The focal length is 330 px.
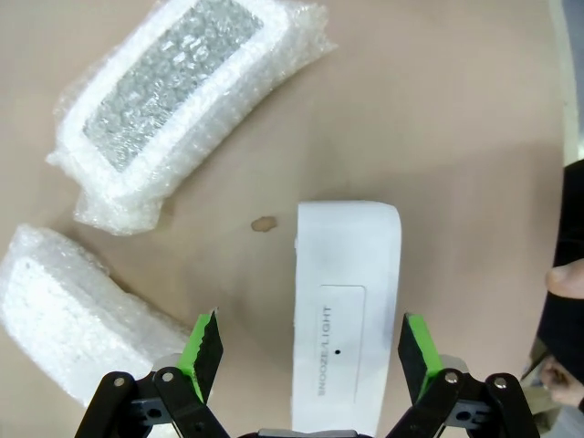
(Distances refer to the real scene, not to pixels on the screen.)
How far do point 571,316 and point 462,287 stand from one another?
0.26m

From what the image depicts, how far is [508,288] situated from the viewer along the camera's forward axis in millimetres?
220

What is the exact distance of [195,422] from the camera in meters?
0.07

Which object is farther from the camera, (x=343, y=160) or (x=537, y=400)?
(x=537, y=400)

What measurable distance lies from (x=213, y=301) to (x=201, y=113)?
0.404 ft

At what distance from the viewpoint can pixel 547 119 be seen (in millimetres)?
206

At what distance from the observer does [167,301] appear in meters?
0.21

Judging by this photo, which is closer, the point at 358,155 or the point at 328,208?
the point at 328,208

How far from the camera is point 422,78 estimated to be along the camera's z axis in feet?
0.66

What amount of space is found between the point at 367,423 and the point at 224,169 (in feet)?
0.57

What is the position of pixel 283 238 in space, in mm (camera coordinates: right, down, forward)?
(-6, 7, 211)

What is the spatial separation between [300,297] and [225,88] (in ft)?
0.35

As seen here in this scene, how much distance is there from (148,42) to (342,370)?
0.20 meters

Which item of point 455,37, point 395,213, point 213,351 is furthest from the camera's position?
point 455,37

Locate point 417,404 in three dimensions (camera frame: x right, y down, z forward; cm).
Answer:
(3.4, 4.9, 7.8)

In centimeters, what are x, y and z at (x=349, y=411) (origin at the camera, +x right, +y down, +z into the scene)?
(2.9, 9.5, 15.2)

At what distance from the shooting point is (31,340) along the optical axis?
0.16 meters

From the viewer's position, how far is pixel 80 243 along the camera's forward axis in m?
0.21

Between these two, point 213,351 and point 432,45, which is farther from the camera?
point 432,45

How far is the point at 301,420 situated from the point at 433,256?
138 millimetres

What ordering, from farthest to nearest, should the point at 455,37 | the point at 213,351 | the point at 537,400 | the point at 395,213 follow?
the point at 537,400 > the point at 455,37 > the point at 395,213 > the point at 213,351

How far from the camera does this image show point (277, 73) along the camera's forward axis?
0.17 m

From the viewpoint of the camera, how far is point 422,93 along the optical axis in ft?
0.66
